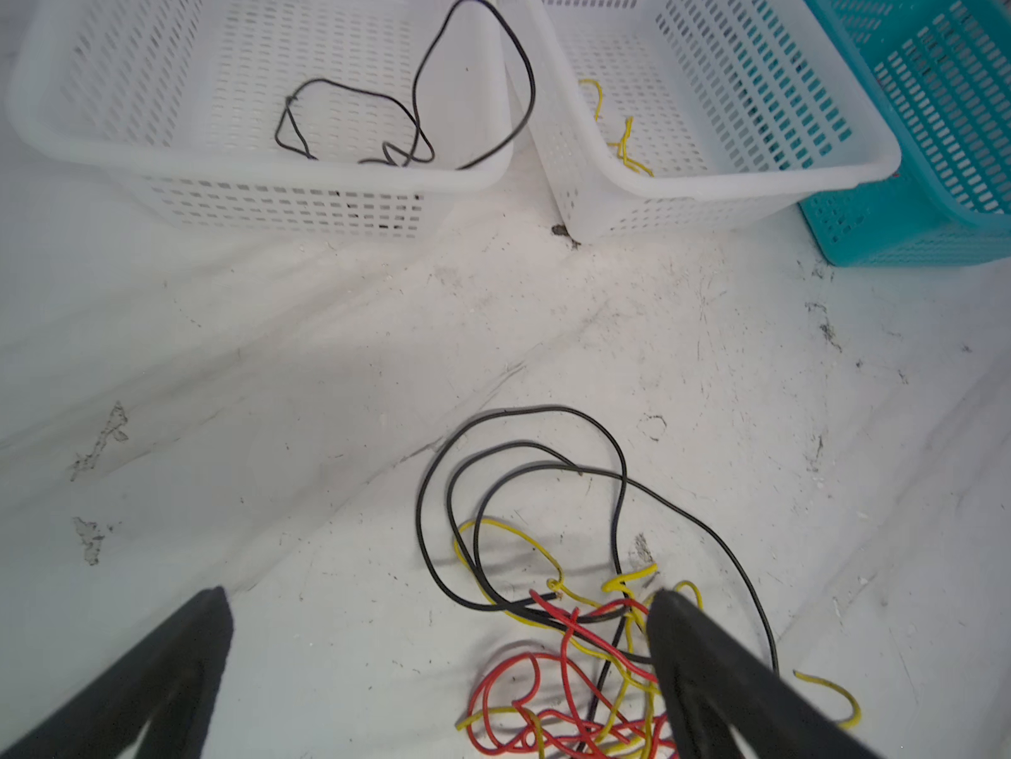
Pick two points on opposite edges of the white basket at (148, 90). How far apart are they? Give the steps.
Real size ≈ 25.6 cm
Edges: (11, 119), (508, 119)
Size in the image = 508 - 11 = 497 px
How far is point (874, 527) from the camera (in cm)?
32.6
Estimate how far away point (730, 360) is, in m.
0.358
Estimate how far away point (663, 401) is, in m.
0.334
